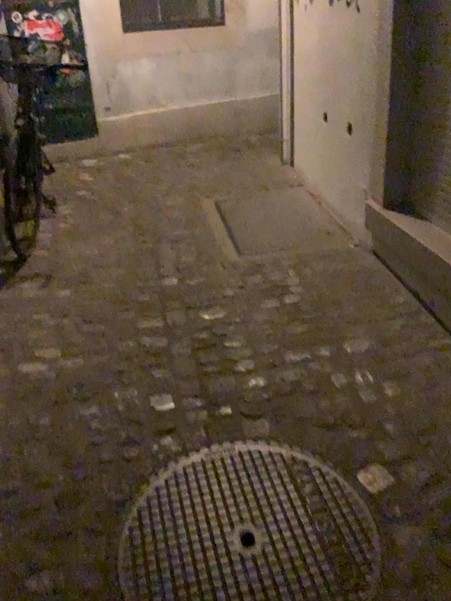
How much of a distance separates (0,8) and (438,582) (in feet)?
14.4

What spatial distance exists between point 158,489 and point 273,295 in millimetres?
1191

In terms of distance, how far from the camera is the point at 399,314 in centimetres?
243

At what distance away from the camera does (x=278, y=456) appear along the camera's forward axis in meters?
1.80

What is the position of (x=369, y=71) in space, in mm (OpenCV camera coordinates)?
(670, -1068, 2721)

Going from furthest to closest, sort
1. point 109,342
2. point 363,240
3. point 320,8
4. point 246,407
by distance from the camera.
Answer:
point 320,8
point 363,240
point 109,342
point 246,407

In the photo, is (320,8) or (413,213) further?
(320,8)

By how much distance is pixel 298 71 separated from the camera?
393cm

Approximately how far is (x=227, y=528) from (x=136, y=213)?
2.51 m

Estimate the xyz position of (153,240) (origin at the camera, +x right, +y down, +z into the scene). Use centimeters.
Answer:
(-41, -34, 331)

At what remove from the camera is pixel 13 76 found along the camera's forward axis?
12.2 ft

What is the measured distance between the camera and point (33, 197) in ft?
10.3

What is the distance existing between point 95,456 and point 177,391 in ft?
1.32

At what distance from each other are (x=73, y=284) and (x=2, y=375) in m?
0.75

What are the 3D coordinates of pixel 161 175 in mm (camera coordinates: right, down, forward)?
(-485, -949, 4428)

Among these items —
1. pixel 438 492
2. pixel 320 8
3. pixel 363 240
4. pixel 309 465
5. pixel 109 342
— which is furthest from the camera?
pixel 320 8

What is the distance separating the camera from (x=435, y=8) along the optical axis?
7.52ft

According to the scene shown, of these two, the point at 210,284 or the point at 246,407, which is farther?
the point at 210,284

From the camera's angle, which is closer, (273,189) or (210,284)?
(210,284)

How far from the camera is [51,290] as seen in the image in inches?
110

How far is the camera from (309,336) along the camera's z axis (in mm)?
2348

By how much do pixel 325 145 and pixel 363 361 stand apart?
1.78 meters

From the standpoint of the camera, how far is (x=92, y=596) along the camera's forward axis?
142 cm
